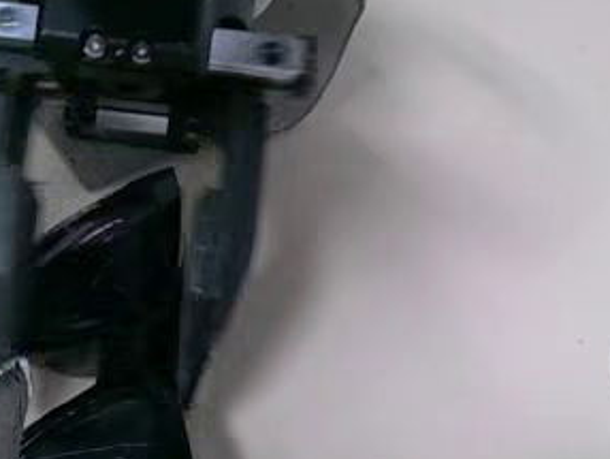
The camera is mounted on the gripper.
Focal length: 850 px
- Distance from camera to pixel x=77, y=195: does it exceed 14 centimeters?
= Yep
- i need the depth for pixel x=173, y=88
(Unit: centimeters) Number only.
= 20.4
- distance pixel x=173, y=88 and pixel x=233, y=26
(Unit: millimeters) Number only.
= 21
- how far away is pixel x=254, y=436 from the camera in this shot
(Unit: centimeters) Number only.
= 20.8
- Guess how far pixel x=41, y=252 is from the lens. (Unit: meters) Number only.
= 0.218
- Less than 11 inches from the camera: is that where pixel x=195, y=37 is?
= Yep
